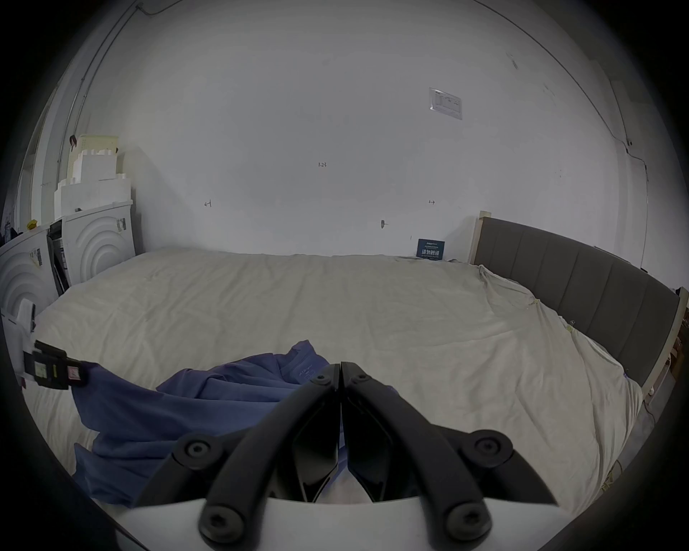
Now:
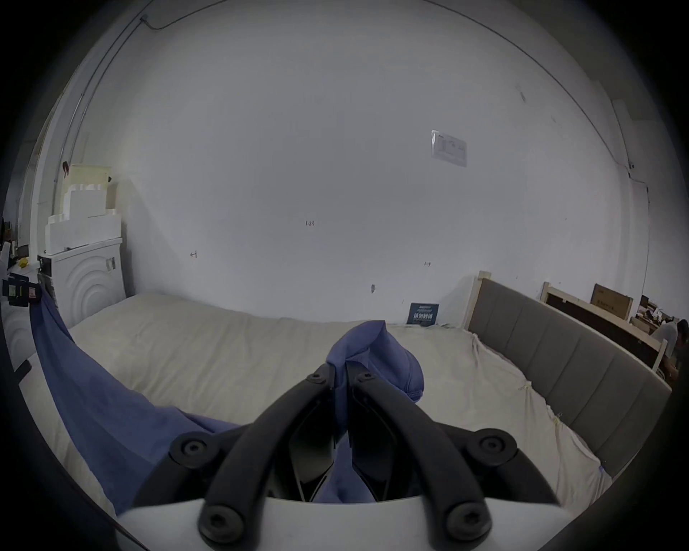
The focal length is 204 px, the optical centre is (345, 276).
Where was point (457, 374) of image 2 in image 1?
[469, 289]
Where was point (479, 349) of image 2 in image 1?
[487, 274]
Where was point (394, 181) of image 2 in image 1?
[397, 128]
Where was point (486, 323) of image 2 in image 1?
[491, 253]
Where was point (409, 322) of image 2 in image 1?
[418, 256]
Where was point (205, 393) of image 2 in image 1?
[229, 302]
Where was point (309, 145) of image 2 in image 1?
[319, 98]
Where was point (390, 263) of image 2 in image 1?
[398, 200]
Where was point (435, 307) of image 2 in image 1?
[441, 244]
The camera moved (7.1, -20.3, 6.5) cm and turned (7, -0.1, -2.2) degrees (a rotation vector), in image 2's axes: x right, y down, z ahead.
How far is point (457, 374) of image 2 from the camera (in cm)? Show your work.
In image 1: (469, 289)
Lens distortion: too large to triangulate
Depth ≈ 61.5 cm
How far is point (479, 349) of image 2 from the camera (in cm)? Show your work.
In image 1: (487, 274)
Lens distortion: too large to triangulate
Depth ≈ 73.4 cm
